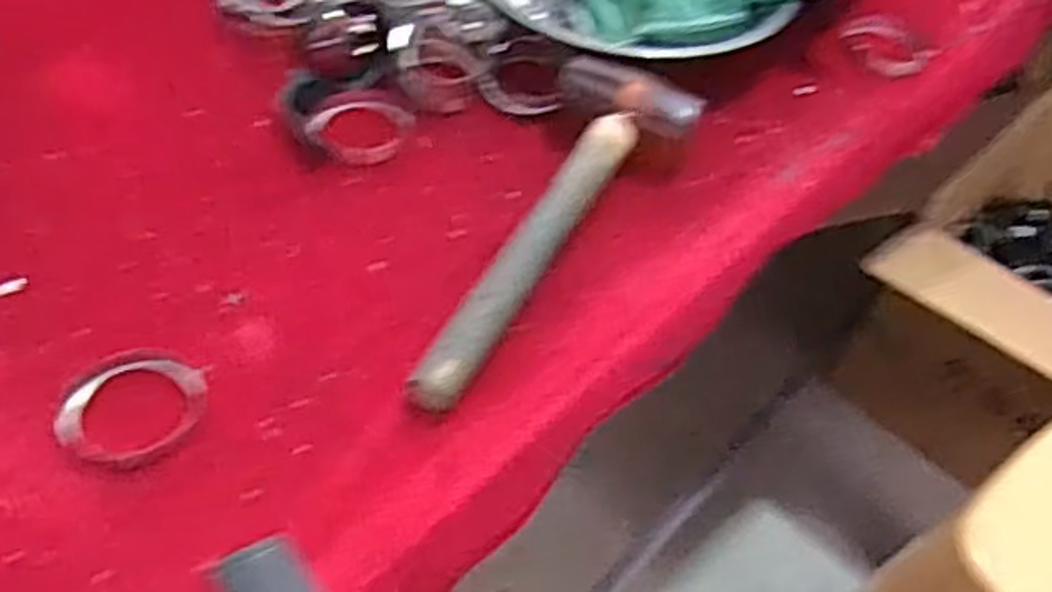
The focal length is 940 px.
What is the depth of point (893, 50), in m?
0.828
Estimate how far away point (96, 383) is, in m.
0.526
